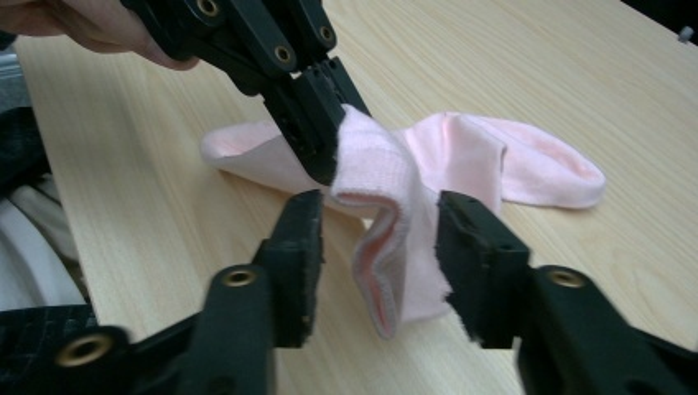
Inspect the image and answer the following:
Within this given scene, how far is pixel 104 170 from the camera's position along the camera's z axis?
193 mm

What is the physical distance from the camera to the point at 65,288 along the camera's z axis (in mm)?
207

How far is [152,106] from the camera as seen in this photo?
22.4cm

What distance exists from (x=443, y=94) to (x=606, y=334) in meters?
0.248

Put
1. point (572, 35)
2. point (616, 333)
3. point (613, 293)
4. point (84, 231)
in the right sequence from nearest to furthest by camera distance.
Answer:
point (616, 333), point (84, 231), point (613, 293), point (572, 35)

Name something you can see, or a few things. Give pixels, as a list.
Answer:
- hanging cuff (387,247)

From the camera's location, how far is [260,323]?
0.054 metres

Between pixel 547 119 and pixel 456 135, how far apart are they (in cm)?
10.3

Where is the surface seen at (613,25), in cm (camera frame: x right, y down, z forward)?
(29.6, -19.2, 39.7)

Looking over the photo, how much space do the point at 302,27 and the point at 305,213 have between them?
7.4 centimetres

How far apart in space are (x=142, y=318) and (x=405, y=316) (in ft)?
0.386

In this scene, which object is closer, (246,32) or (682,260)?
(246,32)

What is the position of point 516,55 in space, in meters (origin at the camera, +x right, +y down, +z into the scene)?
(0.155, -0.131, 0.328)

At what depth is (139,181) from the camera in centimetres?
19.2

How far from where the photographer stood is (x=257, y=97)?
24.2 centimetres

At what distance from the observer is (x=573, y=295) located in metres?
0.059

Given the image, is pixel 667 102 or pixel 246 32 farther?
pixel 667 102

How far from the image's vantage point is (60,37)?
0.805 feet
